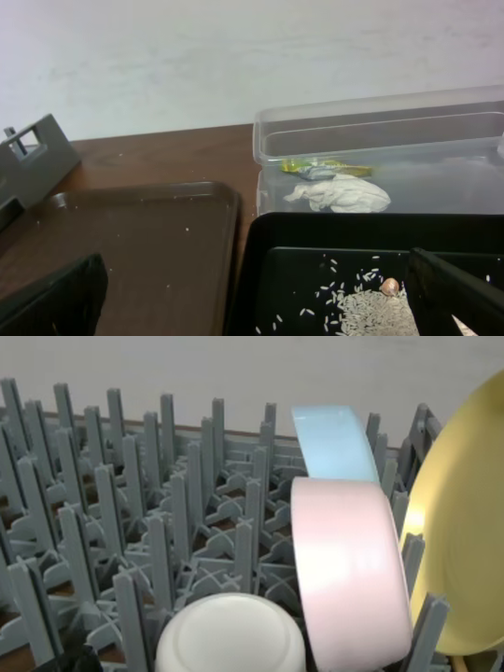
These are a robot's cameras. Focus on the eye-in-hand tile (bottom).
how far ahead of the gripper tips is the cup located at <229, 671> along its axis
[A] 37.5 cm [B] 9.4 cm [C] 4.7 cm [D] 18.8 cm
[C] 4.7 cm
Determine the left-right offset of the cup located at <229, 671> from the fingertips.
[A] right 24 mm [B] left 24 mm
[B] left 24 mm
